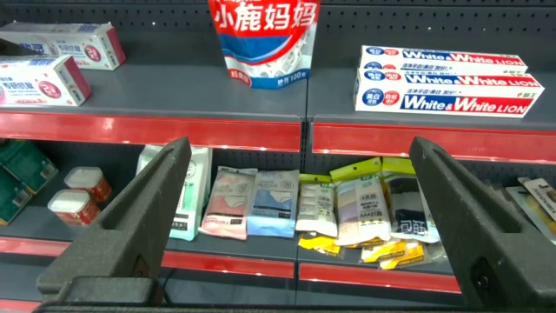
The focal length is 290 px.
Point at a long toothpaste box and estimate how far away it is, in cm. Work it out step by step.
Position in the image: (380, 57)
Endpoints: (360, 57), (525, 64)
Size in pixels = sqrt((525 - 360)^2 + (64 - 57)^2) = 165 px
Actual size ≈ 21.0 cm
Depth = focal length * actual size / size in pixels = 290 * 21.0 / 165 = 36.9 cm
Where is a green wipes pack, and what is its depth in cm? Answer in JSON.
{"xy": [195, 191], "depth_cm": 72.3}
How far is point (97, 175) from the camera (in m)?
0.788
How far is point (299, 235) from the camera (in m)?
0.720
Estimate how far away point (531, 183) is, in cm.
75.0
